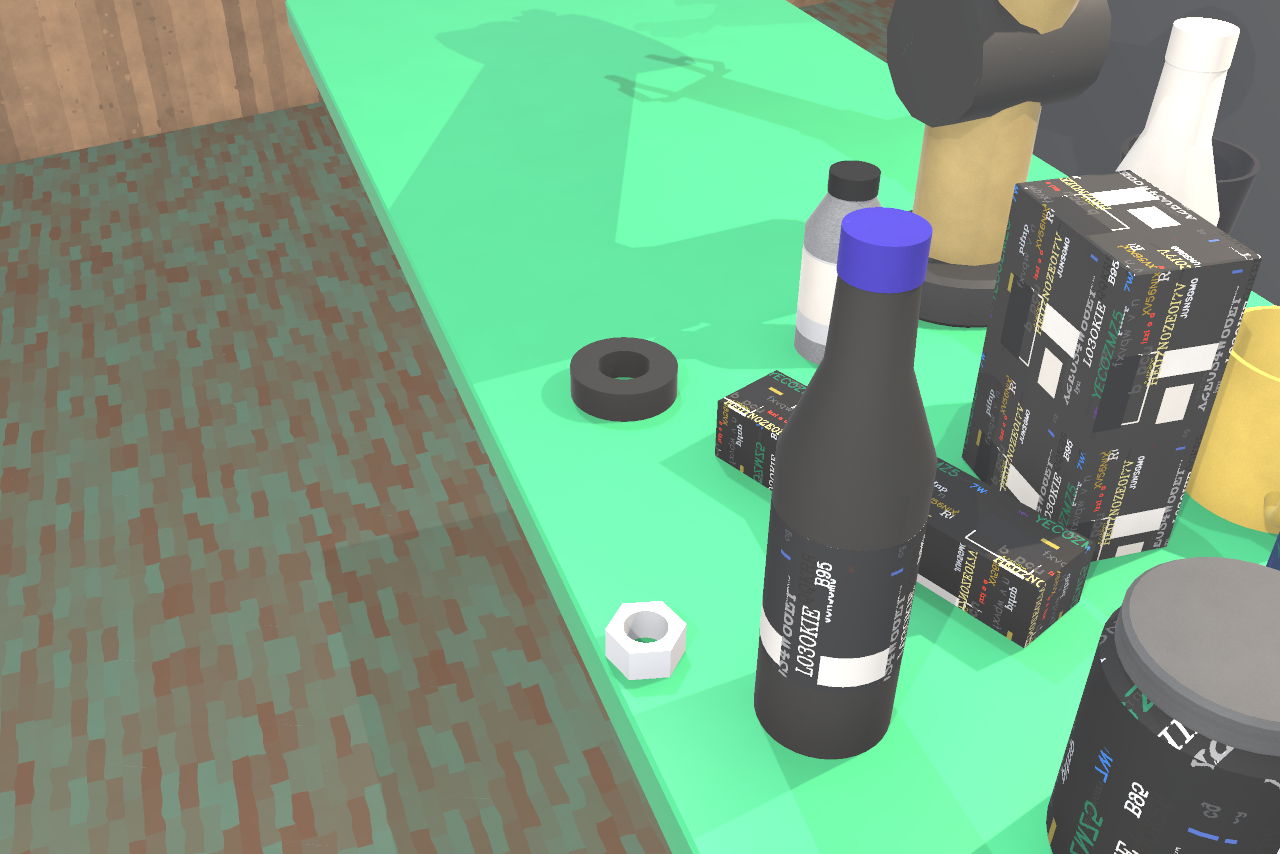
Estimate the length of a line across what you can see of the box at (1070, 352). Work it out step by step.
Physical span ≈ 11.5 cm
Opposite edges: (987, 325), (1214, 399)
Span in the image = √((1214 − 987)² + (399 − 325)²) = 239 px
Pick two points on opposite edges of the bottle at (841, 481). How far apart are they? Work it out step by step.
Physical span ≈ 5.8 cm
Opposite edges: (774, 475), (932, 490)
Span in the image = √((932 − 774)² + (490 − 475)²) = 159 px
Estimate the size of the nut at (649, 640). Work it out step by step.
Physical span ≈ 3.6 cm
Opposite edges: (605, 640), (685, 640)
Span in the image = 685 − 605 = 80 px
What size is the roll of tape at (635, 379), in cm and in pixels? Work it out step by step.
Physical span ≈ 6.3 cm
Opposite edges: (570, 379), (677, 379)
Span in the image = 677 − 570 = 107 px
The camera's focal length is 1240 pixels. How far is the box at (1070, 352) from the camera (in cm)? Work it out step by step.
Depth = focal length × physical span / span in the image = 1240 × 11.5 / 239 = 59.7 cm
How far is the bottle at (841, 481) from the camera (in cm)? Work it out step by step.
Depth = focal length × physical span / span in the image = 1240 × 5.8 / 159 = 45.2 cm
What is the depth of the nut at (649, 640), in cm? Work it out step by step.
Depth = focal length × physical span / span in the image = 1240 × 3.6 / 80 = 55.8 cm
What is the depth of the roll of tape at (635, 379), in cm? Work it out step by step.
Depth = focal length × physical span / span in the image = 1240 × 6.3 / 107 = 73.0 cm
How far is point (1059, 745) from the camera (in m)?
0.527
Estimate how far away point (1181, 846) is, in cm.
41.5
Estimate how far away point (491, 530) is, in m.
1.929
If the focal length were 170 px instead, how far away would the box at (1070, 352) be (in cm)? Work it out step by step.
Depth = focal length × physical span / span in the image = 170 × 11.5 / 239 = 8.2 cm
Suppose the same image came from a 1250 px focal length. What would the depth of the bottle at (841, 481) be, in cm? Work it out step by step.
Depth = focal length × physical span / span in the image = 1250 × 5.8 / 159 = 45.6 cm
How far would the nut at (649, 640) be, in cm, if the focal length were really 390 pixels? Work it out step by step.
Depth = focal length × physical span / span in the image = 390 × 3.6 / 80 = 17.6 cm
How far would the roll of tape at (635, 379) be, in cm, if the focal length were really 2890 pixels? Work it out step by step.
Depth = focal length × physical span / span in the image = 2890 × 6.3 / 107 = 170.2 cm
